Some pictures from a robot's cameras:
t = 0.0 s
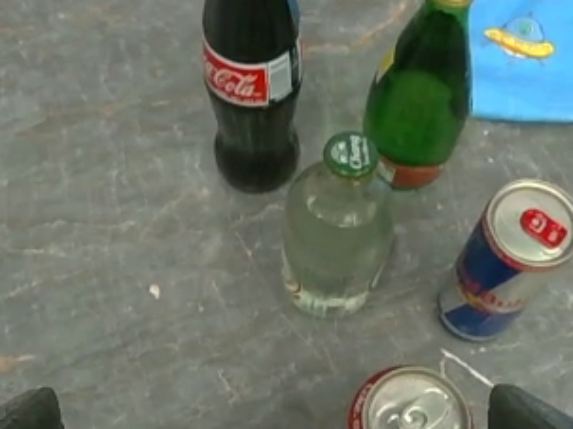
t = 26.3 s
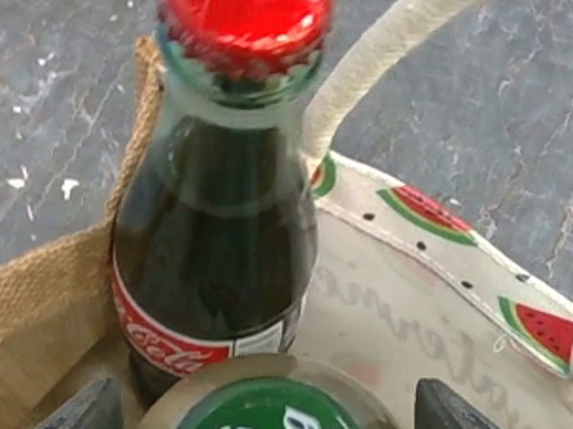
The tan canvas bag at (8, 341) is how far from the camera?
20.7 centimeters.
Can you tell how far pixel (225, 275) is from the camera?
17.4 centimeters.
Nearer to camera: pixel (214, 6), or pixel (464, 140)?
Pixel (214, 6).
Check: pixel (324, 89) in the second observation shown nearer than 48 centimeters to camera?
Yes.
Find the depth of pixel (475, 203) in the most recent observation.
39.6 centimeters.
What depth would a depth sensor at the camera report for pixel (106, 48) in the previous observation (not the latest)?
60.6 centimeters.
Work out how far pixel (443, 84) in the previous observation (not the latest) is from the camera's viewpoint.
45.5 centimeters.
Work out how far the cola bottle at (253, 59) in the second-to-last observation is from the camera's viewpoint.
41.8 centimeters.
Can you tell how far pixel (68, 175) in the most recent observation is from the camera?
36.9 centimeters.
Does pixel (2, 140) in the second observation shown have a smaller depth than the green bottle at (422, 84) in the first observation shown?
Yes.
